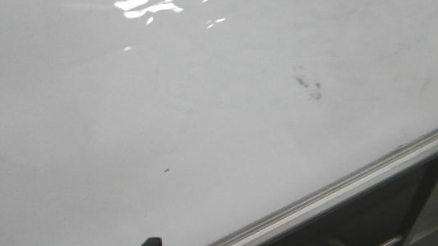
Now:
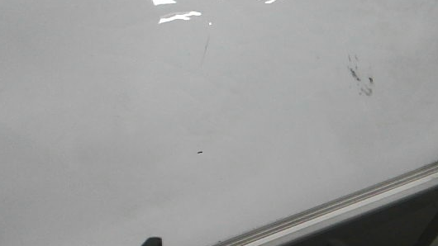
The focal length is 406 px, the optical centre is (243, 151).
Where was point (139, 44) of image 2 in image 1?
[94, 79]
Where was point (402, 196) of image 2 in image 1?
[361, 187]
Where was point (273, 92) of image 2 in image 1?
[227, 107]
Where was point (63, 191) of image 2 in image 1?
[41, 220]
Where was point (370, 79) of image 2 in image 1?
[317, 84]
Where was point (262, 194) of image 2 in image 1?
[230, 201]
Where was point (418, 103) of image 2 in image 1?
[365, 101]
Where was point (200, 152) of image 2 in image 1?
[167, 170]
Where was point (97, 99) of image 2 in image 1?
[62, 133]
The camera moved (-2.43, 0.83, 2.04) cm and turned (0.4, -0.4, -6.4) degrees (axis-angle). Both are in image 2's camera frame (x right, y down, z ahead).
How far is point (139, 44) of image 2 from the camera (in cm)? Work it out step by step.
Same point in image 1: (94, 79)
Lens distortion: small
Without the rotation = (94, 79) rotated by (-0.4, 0.4, 6.4) degrees = (106, 66)
Shift in x = 106 - 139 = -33 px
Pixels from centre = 106 - 243 = -137 px
Depth = (focal length × move right - pixels from centre × move ahead) / shift = (406 × (-2.43) - (-137) × 2.04) / (-33) = (-986.58 - (-279.48)) / (-33) = -707.1 / (-33) = 21.4 cm
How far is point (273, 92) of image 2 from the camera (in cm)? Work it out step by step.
Same point in image 1: (227, 107)
Lens distortion: small
Without the rotation = (227, 107) rotated by (-0.4, 0.4, 6.4) degrees = (235, 109)
Shift in x = 235 - 273 = -38 px
Pixels from centre = 235 - 243 = -8 px
Depth = (focal length × move right - pixels from centre × move ahead) / shift = (406 × (-2.43) - (-8) × 2.04) / (-38) = (-986.58 - (-16.32)) / (-38) = -970.26 / (-38) = 25.5 cm
